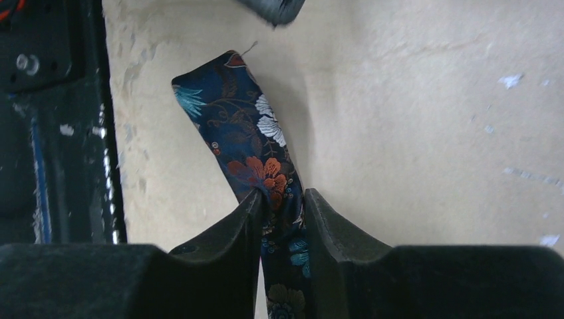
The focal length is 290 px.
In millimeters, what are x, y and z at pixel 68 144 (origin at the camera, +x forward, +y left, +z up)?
(202, 155, 14)

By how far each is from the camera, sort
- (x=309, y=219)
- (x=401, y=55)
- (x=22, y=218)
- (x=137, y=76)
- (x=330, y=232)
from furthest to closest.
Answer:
1. (x=22, y=218)
2. (x=137, y=76)
3. (x=401, y=55)
4. (x=309, y=219)
5. (x=330, y=232)

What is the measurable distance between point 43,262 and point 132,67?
18.9cm

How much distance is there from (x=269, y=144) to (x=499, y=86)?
10.6cm

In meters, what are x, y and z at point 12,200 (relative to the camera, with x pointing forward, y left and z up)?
(0.213, 0.204, -0.027)

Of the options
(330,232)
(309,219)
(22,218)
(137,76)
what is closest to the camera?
(330,232)

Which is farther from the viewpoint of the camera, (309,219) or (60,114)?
(60,114)

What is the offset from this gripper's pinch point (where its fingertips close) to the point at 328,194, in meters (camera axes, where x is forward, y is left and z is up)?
(0.001, -0.023, 0.000)

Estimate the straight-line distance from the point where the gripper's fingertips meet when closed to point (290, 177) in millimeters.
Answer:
17

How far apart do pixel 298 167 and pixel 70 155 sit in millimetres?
166

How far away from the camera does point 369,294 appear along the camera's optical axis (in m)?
0.047

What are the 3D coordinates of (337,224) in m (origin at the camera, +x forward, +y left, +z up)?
(0.094, -0.016, -0.020)

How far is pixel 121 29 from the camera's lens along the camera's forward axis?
191 millimetres

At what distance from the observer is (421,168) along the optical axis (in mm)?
137

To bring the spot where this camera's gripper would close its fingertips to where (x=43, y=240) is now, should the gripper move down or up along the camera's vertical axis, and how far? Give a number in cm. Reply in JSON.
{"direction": "down", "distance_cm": 3.9}

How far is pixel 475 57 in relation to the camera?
0.129 m

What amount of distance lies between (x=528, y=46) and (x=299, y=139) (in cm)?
10.9

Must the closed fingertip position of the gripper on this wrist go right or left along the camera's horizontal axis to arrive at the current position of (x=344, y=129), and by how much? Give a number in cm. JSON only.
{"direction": "right", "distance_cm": 3.1}

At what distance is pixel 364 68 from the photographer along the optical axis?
0.473 ft

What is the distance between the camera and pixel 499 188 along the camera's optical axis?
12.7cm

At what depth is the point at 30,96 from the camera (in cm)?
20.8

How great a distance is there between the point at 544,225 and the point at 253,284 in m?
0.125

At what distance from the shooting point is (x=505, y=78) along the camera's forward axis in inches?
4.96

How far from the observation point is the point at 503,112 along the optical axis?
0.127 m

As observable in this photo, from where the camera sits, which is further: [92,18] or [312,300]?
[92,18]

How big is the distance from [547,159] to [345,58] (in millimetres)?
100
